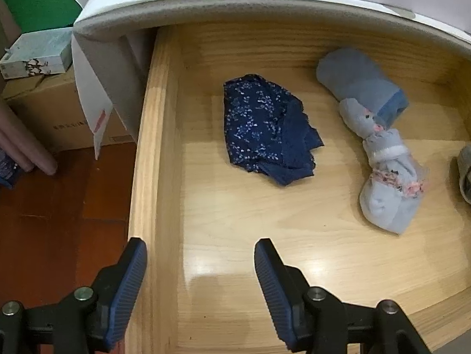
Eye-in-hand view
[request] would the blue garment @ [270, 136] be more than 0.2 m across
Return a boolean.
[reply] False
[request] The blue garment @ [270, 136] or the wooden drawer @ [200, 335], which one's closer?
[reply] The wooden drawer.
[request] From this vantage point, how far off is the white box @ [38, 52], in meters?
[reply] 0.403 m.
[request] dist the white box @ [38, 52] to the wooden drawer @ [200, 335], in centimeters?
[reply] 53.5 cm.
